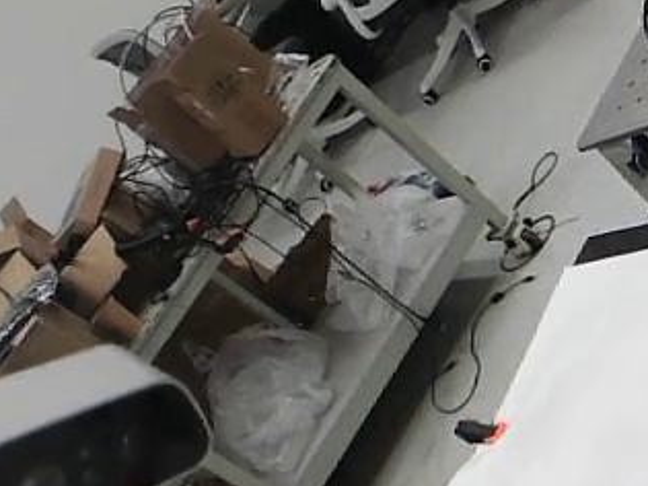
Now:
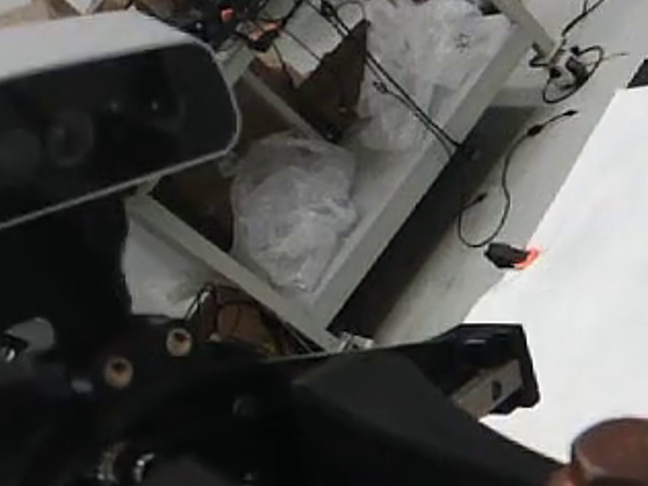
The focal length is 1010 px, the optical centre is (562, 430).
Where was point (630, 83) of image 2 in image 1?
[577, 260]
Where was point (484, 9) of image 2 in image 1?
[438, 193]
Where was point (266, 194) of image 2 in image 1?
[242, 385]
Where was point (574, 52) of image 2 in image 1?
[527, 223]
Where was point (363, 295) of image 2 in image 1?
[346, 467]
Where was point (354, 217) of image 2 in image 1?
[330, 397]
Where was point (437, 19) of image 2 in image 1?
[394, 207]
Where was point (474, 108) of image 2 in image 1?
[437, 284]
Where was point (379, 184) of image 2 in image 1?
[352, 363]
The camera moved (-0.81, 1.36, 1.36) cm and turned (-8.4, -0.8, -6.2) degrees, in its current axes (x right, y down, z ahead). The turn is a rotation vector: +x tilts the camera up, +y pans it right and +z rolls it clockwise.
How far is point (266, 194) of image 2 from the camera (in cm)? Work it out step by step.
Same point in image 1: (242, 385)
Lens distortion: small
Without the rotation = (242, 385) rotated by (8.4, 0.8, 6.2) degrees = (266, 201)
Shift in y = 201 - 194 = 7 px, too small to triangulate
Depth by eye ≈ 272.6 cm
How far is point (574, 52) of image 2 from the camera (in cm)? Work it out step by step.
Same point in image 1: (527, 223)
Lens distortion: small
Without the rotation = (527, 223) rotated by (8.4, 0.8, 6.2) degrees = (572, 61)
Shift in y = 61 - 52 = 9 px, too small to triangulate
Depth by eye ≈ 276.4 cm
